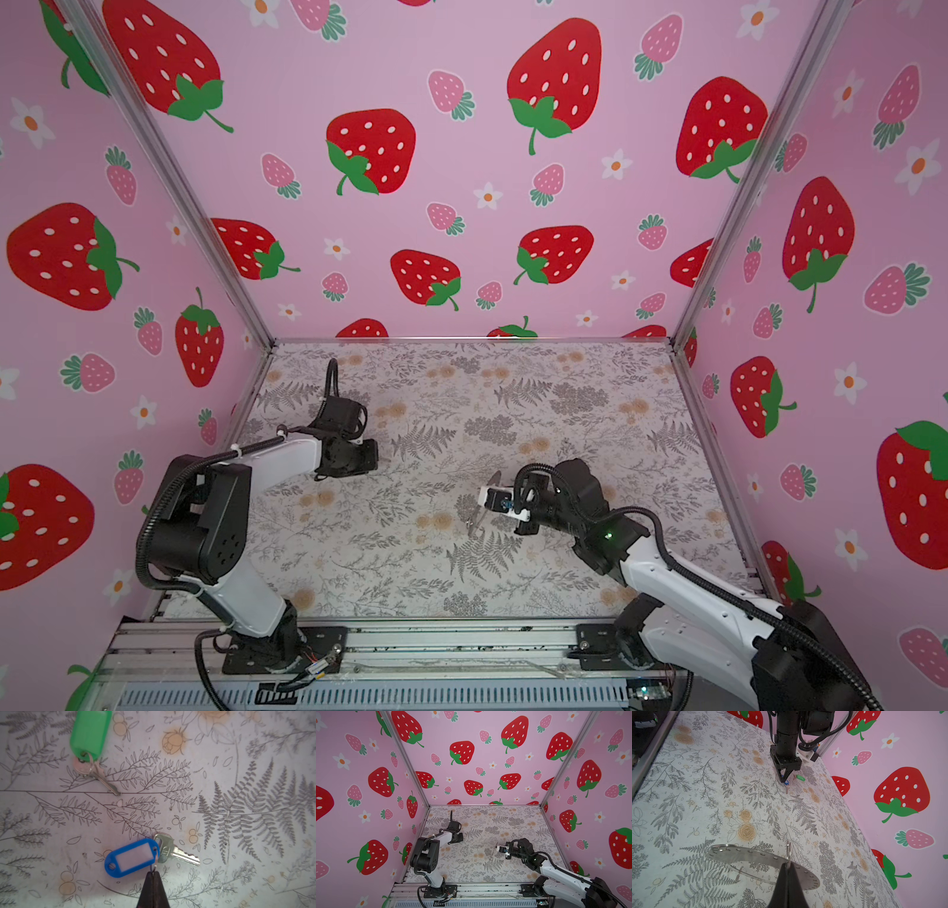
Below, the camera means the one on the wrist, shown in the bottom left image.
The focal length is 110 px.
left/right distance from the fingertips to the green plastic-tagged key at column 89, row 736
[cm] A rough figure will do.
Should be 5 cm to the left.
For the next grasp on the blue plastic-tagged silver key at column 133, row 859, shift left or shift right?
For the blue plastic-tagged silver key at column 133, row 859, it's left.
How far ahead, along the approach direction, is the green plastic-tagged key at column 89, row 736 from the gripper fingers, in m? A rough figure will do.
About 0.04 m.
